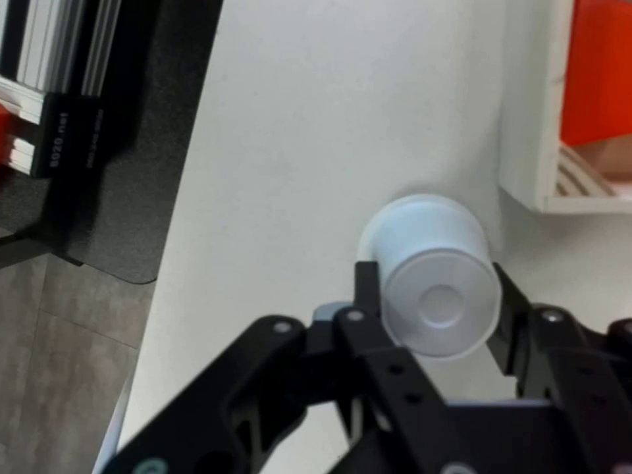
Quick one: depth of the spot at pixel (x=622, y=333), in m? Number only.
0.115

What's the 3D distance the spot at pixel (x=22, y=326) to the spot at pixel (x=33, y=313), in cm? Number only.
6.1

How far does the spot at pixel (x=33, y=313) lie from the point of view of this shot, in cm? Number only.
137.9

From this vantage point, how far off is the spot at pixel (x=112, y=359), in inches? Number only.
53.3

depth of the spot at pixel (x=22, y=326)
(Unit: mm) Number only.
1397

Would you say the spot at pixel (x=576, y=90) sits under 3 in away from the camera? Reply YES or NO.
NO

